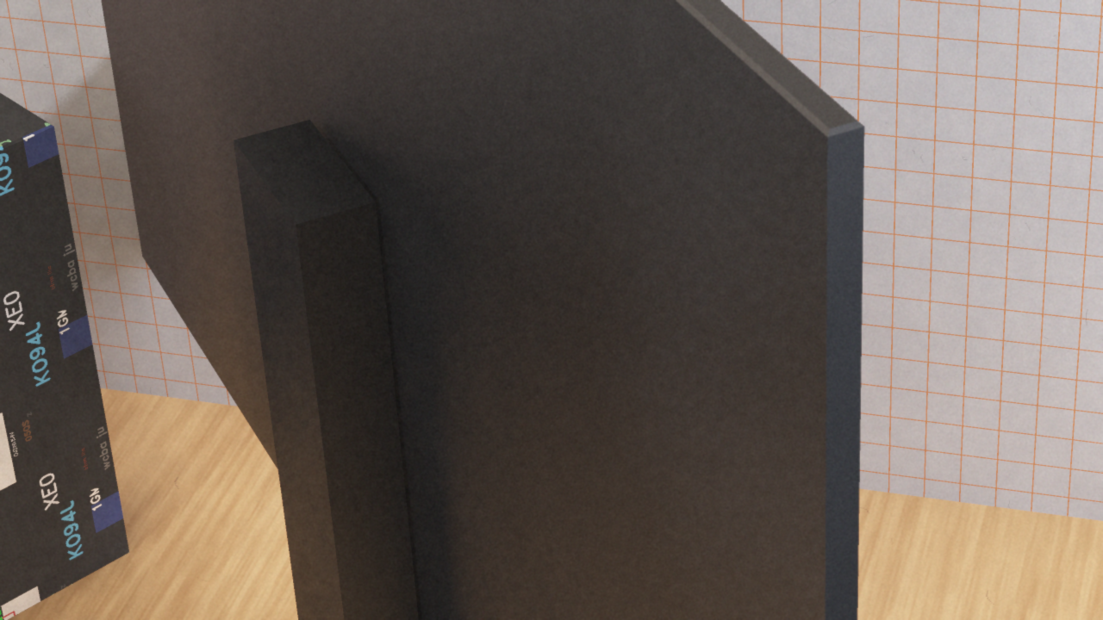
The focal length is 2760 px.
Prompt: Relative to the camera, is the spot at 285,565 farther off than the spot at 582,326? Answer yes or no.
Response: yes

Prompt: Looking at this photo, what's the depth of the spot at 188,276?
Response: roughly 109.3 cm

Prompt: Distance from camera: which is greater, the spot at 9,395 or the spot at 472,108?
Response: the spot at 9,395

